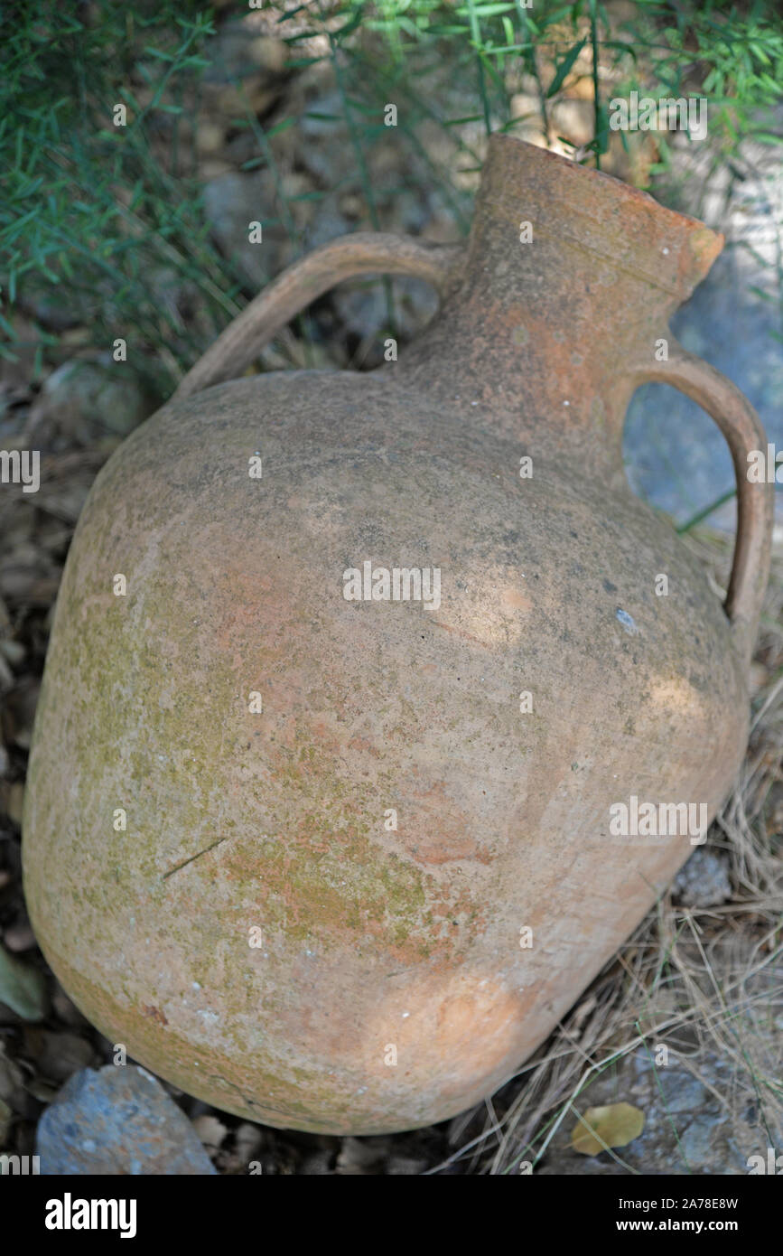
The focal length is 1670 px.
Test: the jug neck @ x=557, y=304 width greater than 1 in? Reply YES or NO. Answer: YES
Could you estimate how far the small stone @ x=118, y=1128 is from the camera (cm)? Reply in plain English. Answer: The small stone @ x=118, y=1128 sits 70.0 cm from the camera.
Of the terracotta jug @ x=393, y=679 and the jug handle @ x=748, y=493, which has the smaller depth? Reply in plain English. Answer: Comparing how far the terracotta jug @ x=393, y=679 and the jug handle @ x=748, y=493 are from the camera, the nearer is the terracotta jug.
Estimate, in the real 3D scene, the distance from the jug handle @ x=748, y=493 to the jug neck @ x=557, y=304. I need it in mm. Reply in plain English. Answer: Straight-line distance, the jug handle @ x=748, y=493 to the jug neck @ x=557, y=304: 120 mm.
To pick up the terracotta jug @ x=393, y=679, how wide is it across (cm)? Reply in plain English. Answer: Width-wise, the terracotta jug @ x=393, y=679 comes in at 26.7 cm.
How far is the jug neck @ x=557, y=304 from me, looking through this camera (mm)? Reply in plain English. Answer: Seen from the camera, the jug neck @ x=557, y=304 lies at a depth of 695 mm.
